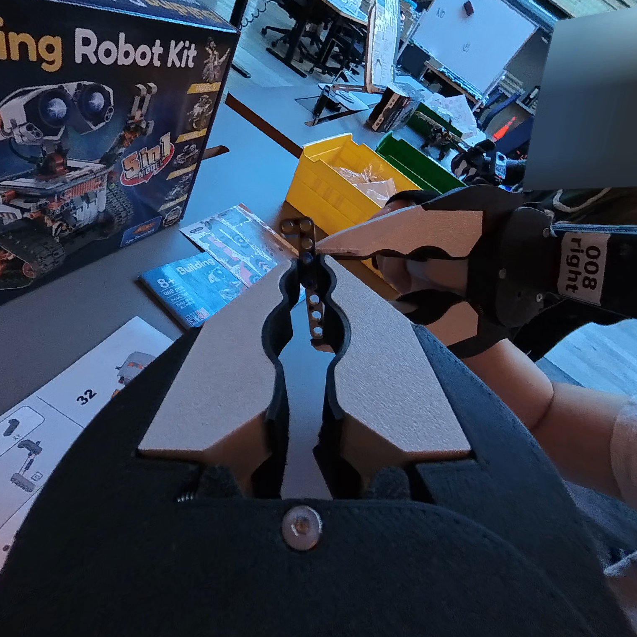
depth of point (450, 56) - 304.2cm
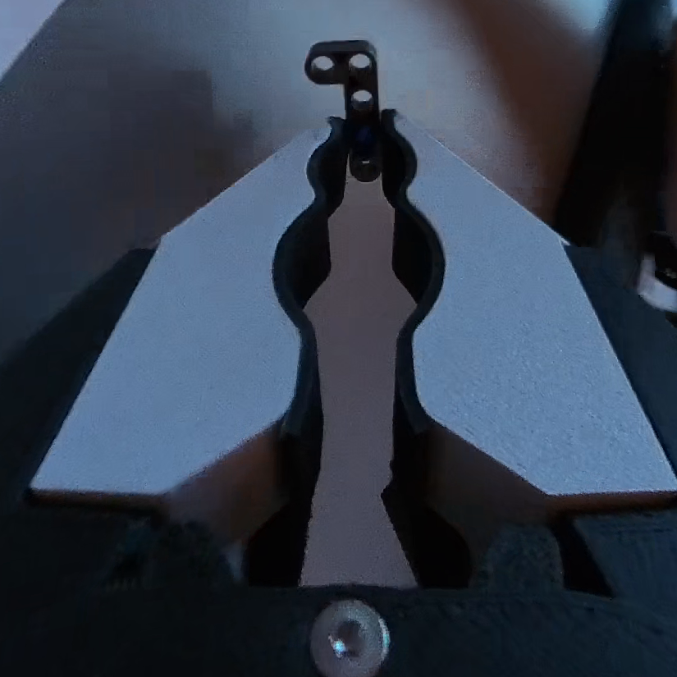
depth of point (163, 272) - 9.3cm
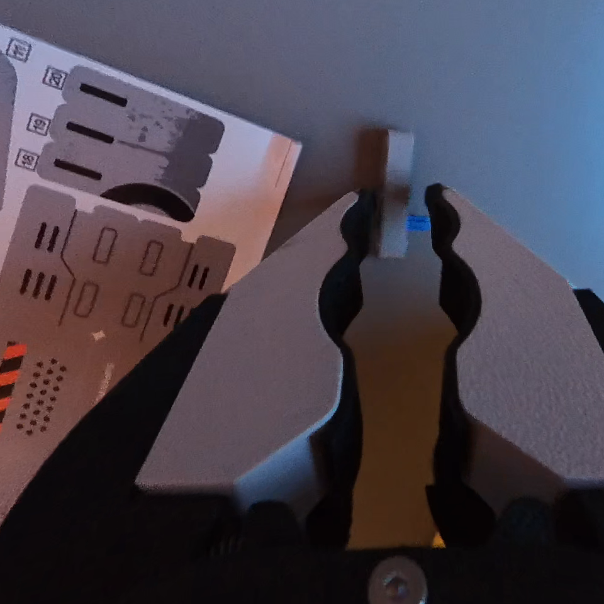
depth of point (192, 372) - 8.6cm
